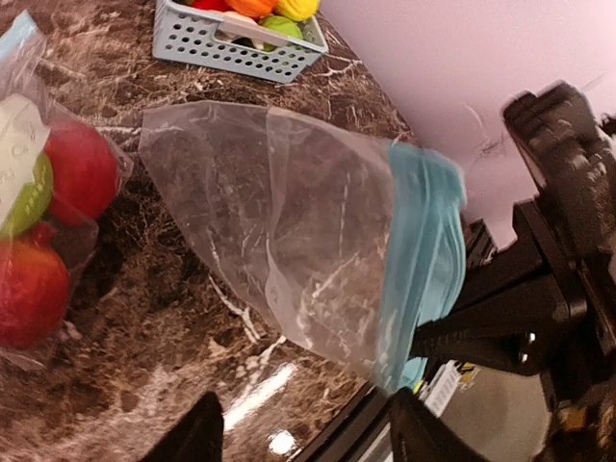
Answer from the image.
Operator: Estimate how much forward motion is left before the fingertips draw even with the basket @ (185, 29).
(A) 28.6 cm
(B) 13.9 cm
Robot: (A)
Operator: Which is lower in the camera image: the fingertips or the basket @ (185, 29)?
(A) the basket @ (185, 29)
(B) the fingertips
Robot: (B)
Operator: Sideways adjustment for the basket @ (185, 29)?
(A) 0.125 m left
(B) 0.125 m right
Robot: (A)
